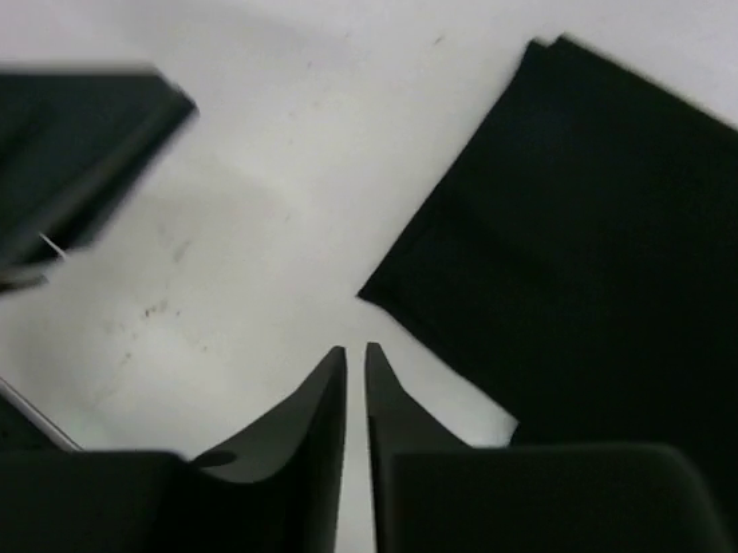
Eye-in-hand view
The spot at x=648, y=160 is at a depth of 23.5 cm.
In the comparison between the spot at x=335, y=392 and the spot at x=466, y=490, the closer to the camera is the spot at x=466, y=490.
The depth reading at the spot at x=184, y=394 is 34.3 cm.
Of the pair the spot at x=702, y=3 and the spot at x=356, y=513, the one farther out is the spot at x=702, y=3.
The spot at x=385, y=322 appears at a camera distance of 28.9 cm.
